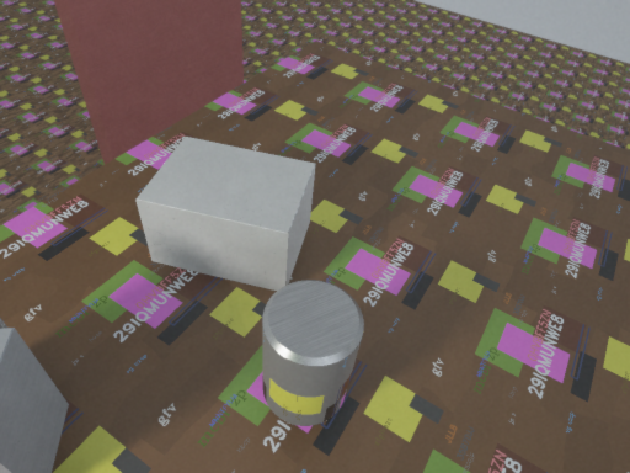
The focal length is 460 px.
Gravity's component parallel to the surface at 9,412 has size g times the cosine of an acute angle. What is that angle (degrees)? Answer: 0
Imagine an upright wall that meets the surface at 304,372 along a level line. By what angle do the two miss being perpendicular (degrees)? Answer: 90
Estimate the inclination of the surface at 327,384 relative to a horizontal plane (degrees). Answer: 90
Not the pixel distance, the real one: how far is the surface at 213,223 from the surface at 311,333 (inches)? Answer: 6.4
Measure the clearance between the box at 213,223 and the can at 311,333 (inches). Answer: 2.6
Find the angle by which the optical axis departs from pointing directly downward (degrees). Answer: 44
